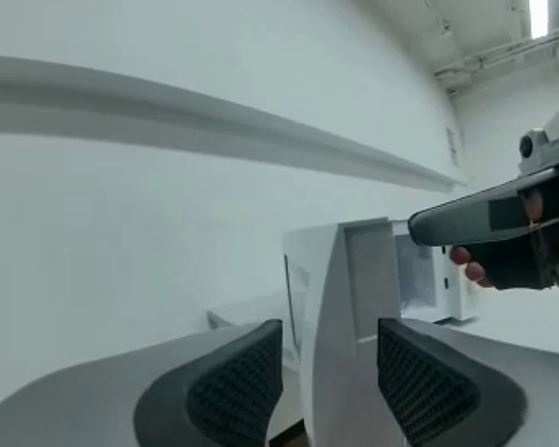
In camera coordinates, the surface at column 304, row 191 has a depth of 47.8 inches.
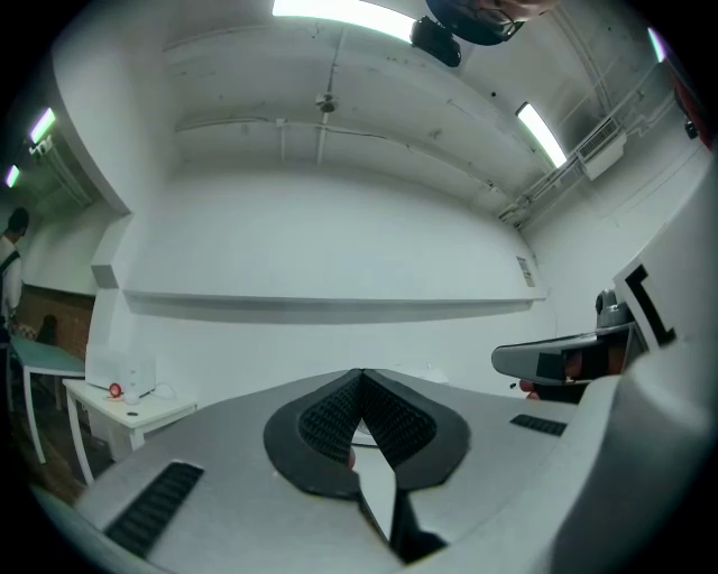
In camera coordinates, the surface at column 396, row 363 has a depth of 48.5 inches.
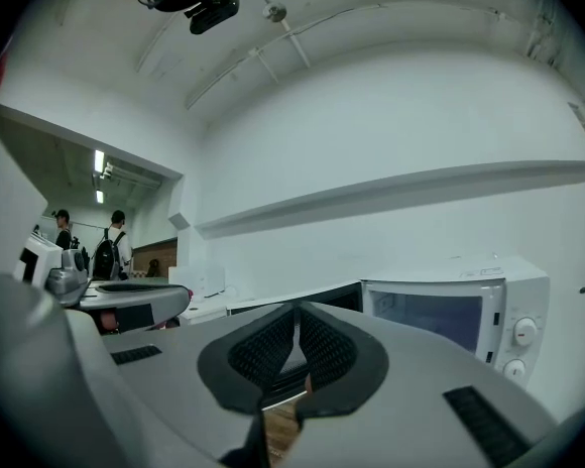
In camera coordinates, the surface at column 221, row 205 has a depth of 55.1 inches.
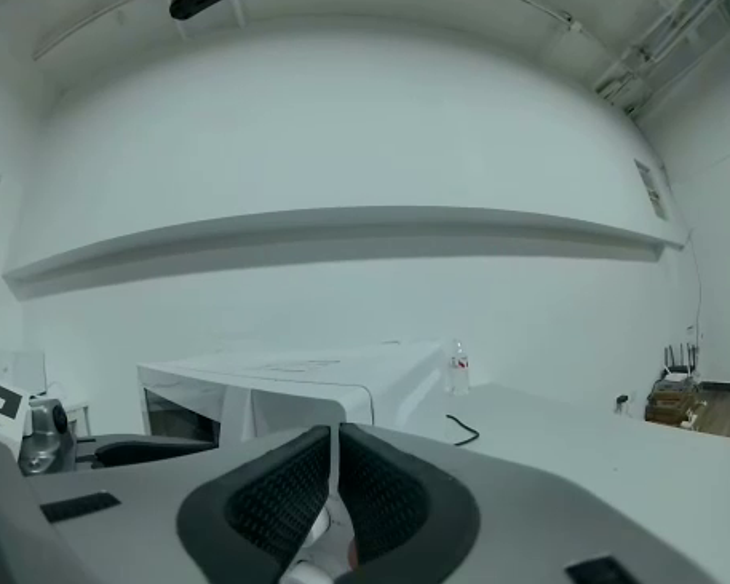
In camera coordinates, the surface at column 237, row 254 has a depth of 35.5 inches.
